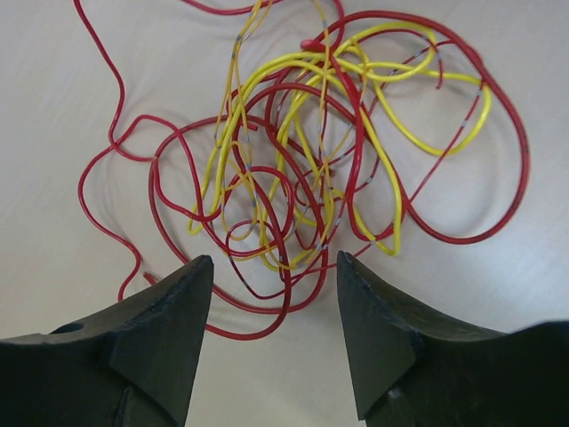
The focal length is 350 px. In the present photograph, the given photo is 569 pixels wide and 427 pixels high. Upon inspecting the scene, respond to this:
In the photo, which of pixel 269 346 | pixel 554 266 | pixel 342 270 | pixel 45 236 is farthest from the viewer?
pixel 45 236

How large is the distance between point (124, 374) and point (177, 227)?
0.160 metres

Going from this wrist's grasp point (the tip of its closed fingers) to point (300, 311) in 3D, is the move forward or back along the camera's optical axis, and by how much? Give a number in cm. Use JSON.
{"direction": "forward", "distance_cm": 5.3}

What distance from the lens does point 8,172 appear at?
10.27 inches

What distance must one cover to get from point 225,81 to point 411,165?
0.118 m

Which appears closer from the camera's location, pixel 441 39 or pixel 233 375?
pixel 441 39

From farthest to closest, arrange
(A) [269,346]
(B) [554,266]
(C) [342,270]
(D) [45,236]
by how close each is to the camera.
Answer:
1. (D) [45,236]
2. (A) [269,346]
3. (B) [554,266]
4. (C) [342,270]

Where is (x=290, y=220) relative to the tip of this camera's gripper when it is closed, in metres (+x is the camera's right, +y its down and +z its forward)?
(0.007, -0.017, 0.024)

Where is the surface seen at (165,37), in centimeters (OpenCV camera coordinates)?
(-7.6, -11.2, 21.9)

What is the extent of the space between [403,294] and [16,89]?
0.302 m

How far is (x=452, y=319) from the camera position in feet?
0.260

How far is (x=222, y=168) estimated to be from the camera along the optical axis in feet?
0.578

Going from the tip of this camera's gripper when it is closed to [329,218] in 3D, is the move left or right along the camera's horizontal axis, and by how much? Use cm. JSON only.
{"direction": "right", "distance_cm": 2.6}

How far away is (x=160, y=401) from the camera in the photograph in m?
0.086

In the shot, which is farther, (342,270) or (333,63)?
(333,63)

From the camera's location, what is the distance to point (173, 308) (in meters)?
0.096

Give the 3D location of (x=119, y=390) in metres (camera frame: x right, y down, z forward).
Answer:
(-0.032, 0.033, 0.066)

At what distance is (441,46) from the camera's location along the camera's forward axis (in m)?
0.176

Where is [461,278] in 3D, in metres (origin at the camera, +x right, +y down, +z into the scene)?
(0.089, 0.032, 0.177)

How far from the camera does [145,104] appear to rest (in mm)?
225

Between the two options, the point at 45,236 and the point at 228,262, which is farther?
the point at 45,236

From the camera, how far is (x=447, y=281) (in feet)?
0.589

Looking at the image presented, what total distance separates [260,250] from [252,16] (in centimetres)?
12.0

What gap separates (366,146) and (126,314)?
14.6cm

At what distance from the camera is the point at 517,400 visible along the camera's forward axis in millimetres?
38

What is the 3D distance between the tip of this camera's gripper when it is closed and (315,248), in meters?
0.045

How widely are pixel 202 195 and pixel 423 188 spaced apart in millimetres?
126
